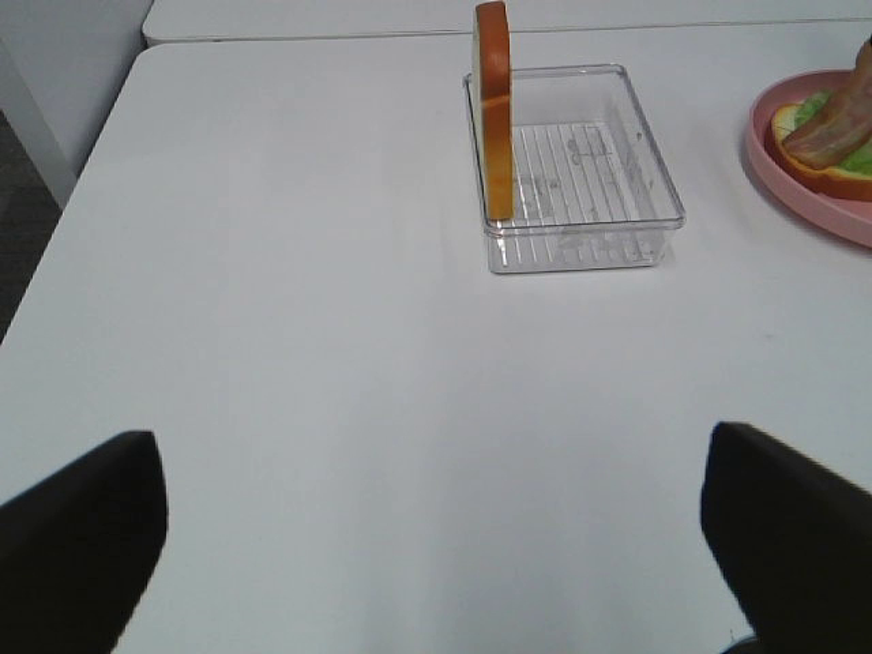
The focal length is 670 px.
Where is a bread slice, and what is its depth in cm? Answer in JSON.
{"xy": [492, 68], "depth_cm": 43.5}
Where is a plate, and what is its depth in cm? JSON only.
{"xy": [846, 218], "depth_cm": 47.1}
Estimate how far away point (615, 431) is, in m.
0.397
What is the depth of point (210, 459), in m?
0.390
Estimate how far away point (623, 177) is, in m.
0.542
